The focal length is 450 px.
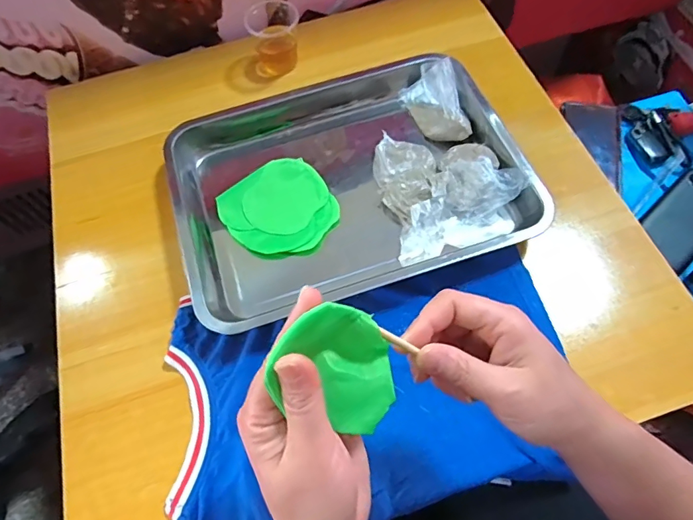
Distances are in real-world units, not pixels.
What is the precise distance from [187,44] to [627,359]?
0.697 metres

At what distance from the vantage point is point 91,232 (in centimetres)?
51.1

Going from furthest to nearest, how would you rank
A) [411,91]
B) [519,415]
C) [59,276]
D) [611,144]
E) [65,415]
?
[611,144] > [411,91] > [59,276] > [65,415] > [519,415]

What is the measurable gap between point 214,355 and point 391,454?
0.182m

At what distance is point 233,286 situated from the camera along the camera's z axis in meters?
0.461

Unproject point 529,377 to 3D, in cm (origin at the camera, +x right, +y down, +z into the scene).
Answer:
(10.0, 6.4, 24.8)

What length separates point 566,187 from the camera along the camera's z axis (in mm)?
517

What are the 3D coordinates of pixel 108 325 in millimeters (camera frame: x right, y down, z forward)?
(-240, 66, 458)

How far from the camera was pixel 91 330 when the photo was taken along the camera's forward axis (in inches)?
17.89

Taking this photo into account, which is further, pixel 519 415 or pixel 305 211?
pixel 305 211

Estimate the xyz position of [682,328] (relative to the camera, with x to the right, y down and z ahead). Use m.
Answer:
(0.329, 0.067, 0.444)

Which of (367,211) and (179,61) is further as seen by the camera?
(179,61)

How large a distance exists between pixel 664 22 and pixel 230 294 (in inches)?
47.48

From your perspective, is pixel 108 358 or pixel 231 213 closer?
pixel 108 358

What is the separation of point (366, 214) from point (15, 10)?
0.521 metres

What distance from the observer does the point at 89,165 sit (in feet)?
1.847

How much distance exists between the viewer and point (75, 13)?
0.596 metres

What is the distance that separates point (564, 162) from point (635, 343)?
0.217 m

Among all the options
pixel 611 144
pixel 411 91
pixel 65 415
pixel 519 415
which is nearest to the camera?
pixel 519 415

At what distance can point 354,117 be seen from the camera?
574 millimetres

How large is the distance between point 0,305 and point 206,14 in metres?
0.878

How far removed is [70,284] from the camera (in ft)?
1.577

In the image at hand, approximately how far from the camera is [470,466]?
0.379m
